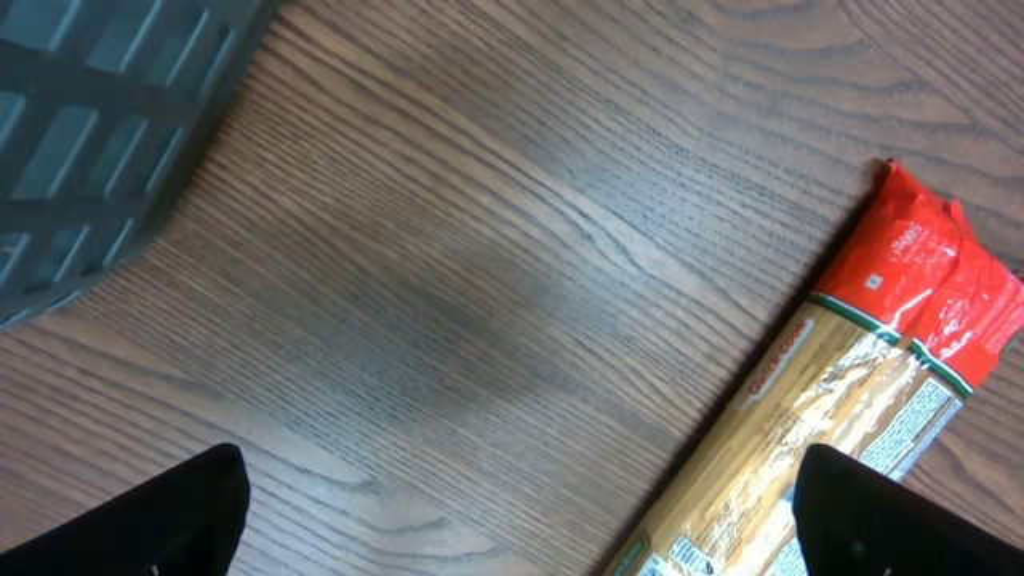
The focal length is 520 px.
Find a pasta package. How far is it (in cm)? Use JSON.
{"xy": [901, 328], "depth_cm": 21.7}
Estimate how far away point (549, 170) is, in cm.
22.7
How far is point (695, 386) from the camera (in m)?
0.245
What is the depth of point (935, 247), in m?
0.216
